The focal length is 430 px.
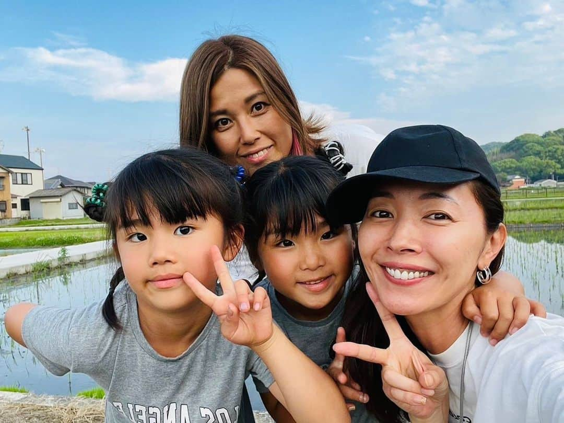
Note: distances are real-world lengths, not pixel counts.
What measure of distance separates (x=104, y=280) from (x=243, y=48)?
760cm

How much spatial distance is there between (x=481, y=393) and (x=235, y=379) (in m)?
0.88

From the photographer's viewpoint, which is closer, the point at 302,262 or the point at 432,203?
the point at 432,203

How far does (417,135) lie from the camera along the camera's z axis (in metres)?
1.47

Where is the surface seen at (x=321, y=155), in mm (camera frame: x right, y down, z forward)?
(236, -337, 2559)

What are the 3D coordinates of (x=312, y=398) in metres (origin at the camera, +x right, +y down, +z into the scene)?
(0.10, 0.64, 1.48)

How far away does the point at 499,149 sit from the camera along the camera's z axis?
204ft

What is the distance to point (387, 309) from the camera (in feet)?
4.96

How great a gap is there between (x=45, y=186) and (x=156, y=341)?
4850cm

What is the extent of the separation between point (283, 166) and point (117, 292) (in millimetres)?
901

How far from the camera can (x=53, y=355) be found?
1609 mm

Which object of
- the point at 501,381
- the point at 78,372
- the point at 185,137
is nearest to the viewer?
the point at 501,381

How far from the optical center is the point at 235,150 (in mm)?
2504

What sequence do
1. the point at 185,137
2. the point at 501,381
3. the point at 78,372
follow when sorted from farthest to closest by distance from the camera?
the point at 185,137, the point at 78,372, the point at 501,381

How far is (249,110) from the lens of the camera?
2.46 meters

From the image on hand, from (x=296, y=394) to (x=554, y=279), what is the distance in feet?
23.9

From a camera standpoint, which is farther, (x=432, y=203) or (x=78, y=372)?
(x=78, y=372)

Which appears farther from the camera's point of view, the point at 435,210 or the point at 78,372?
the point at 78,372

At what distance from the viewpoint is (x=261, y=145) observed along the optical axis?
2.48 metres

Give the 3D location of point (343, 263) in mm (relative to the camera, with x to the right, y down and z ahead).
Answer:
(259, 218, 1792)

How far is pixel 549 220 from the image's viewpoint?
13023 mm

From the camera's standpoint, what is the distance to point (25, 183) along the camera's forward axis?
38.2 metres

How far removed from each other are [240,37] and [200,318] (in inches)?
68.2
